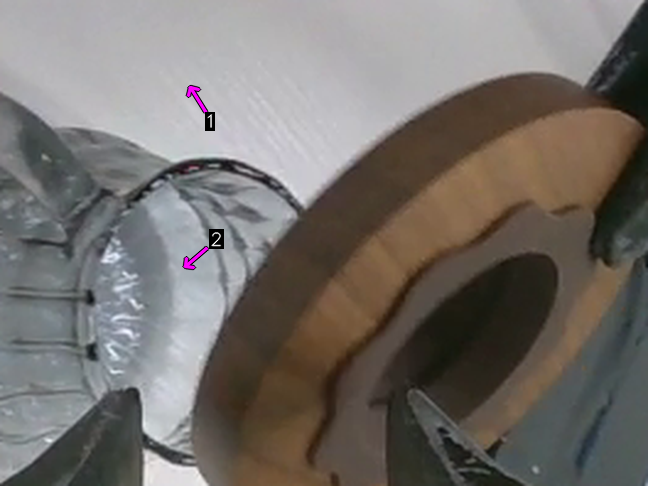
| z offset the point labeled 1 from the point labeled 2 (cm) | 11.3 |
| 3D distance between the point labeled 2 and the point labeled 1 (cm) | 13.0 |
